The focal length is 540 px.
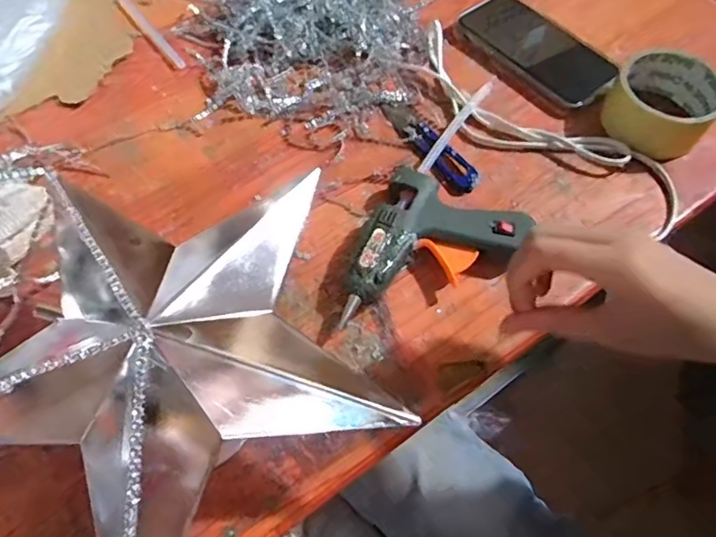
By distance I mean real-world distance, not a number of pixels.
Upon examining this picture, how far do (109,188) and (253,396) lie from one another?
250mm

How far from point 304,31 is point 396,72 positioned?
3.67 inches

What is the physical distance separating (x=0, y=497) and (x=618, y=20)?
2.254 ft

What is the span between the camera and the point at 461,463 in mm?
441

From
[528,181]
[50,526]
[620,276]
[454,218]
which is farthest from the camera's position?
[528,181]

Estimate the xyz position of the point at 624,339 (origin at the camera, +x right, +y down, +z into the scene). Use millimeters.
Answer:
(138, 37, 282)

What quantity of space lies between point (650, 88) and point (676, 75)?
0.026 meters

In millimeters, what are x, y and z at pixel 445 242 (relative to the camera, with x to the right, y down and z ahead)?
(63, -19, 391)

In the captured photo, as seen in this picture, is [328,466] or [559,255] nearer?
[559,255]

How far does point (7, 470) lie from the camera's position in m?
0.321

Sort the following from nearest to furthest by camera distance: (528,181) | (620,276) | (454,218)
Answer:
(620,276) → (454,218) → (528,181)

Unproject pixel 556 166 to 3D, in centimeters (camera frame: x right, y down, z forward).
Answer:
(16.5, -8.5, 45.3)

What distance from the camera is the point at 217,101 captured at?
0.478m

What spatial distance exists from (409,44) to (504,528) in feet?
1.429

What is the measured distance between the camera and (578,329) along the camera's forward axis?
29.0cm

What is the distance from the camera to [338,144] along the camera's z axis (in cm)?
46.0

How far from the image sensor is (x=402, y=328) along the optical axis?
375 millimetres

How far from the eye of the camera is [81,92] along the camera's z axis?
0.482 metres

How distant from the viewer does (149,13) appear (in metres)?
0.542

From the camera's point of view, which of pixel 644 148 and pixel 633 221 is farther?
pixel 644 148

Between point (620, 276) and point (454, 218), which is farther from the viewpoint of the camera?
point (454, 218)

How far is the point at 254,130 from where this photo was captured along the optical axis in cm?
46.4

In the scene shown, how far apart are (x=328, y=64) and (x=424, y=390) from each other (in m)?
0.314
